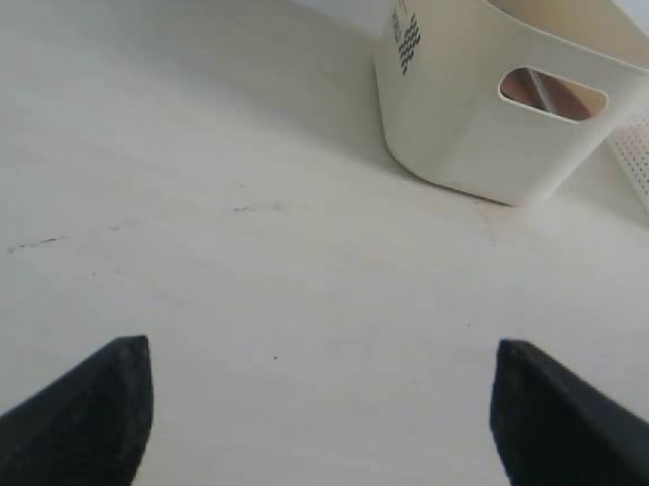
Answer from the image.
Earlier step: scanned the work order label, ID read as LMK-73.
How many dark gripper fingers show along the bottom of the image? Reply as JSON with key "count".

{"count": 2}

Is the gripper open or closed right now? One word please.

Open

Of pixel (555, 268) and pixel (44, 138), is the latter farther from the camera? Return a boolean.

False

How far into the scene is pixel (369, 207), counting from the camera? Answer in centimeters. Tell me briefly.

40.9 centimetres or so.

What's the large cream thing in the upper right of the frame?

It's a cream plastic bin with a handle slot cut in its side.

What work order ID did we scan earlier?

The scanned work order ID was LMK-73.

